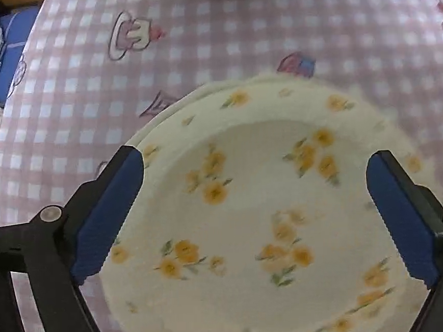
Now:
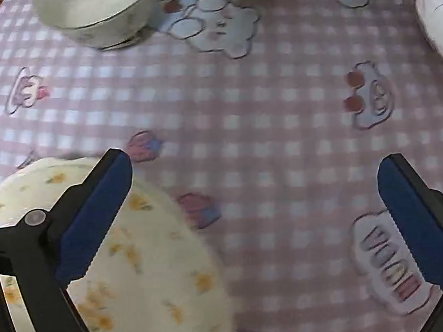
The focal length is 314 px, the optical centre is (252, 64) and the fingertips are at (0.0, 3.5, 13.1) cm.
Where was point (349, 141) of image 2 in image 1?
out of view
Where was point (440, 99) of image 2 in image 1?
out of view
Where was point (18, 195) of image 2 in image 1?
[180, 131]
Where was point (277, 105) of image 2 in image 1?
[396, 27]
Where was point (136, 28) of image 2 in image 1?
out of view
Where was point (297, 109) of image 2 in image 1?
[412, 30]
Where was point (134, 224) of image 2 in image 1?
[337, 126]
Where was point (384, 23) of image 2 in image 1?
out of view
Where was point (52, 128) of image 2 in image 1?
[181, 65]
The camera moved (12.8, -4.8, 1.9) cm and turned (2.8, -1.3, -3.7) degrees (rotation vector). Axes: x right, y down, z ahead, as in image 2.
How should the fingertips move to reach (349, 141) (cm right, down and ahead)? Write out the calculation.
Same point in image 1: out of view, so can't triangulate
Depth by eye ≈ 24.4 cm
Right of the camera ≈ 7.9 cm
Down from the camera ≈ 6.3 cm
From the fingertips = (right, down, depth) - fingertips = (7.9, 6.3, 24.4) - (0.0, 3.5, 13.1) = (7.9, 2.8, 11.3) cm
Between the fingers? no
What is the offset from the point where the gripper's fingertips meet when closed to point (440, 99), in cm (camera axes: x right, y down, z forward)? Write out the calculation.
Same point in image 1: out of view, so can't triangulate
Depth by eye ≈ 26.7 cm
Right of the camera ≈ 18.3 cm
Down from the camera ≈ 3.4 cm
From the fingertips = (right, down, depth) - fingertips = (18.3, 3.4, 26.7) - (0.0, 3.5, 13.1) = (18.3, -0.1, 13.6) cm
Between the fingers? no
